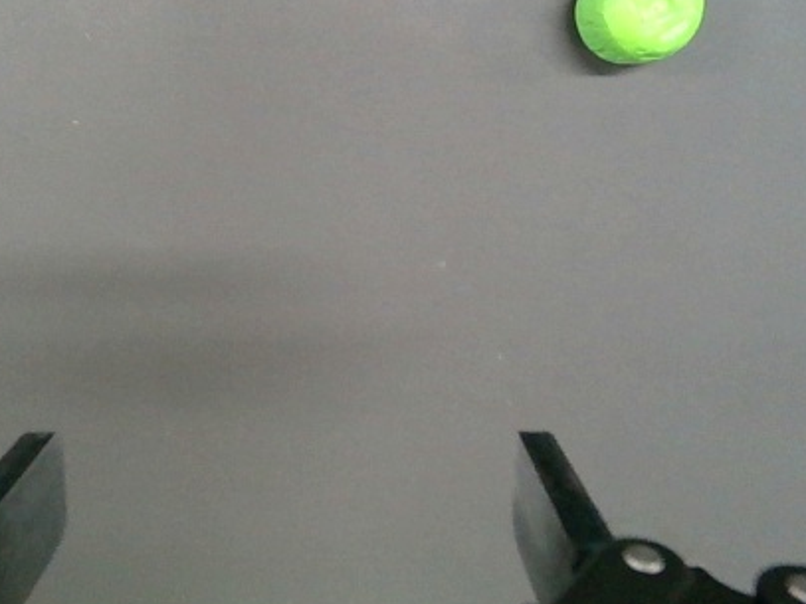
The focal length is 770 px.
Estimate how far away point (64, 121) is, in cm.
56.8
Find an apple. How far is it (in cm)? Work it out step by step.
Pixel: (638, 6)
Endpoints: (573, 8), (704, 8)
Size in pixels = 704 - 573 = 131 px
Actual size: about 7.9 cm
Distance = focal length * actual size / size in pixels = 770 * 7.9 / 131 = 46.4 cm
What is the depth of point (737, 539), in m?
0.61
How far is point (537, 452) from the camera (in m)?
0.14
